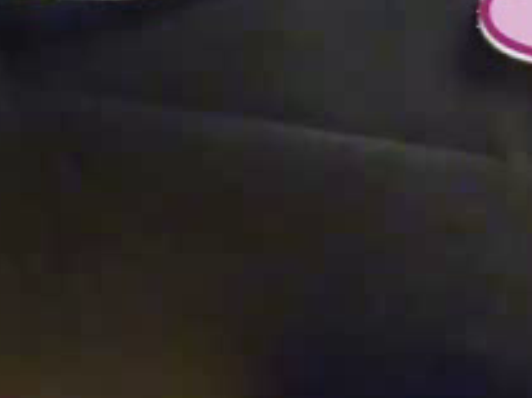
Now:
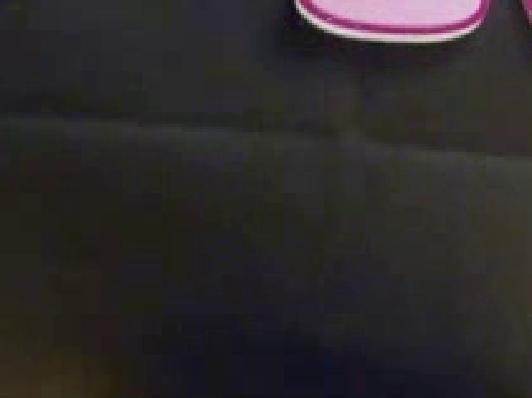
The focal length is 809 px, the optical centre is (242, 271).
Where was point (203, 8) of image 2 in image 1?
[389, 23]
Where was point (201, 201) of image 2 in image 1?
[372, 208]
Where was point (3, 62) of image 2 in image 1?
[194, 59]
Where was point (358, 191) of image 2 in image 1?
[519, 208]
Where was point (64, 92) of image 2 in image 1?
[252, 93]
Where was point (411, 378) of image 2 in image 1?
out of view
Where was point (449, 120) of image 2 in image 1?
out of view
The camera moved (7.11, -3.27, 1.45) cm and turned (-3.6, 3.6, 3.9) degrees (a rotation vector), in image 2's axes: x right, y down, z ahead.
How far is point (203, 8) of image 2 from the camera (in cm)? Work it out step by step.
In image 1: (389, 23)
Lens distortion: too large to triangulate
Estimated depth ≈ 44.4 cm
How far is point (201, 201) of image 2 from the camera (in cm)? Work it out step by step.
In image 1: (372, 208)
Lens distortion: too large to triangulate
Estimated depth ≈ 49.3 cm
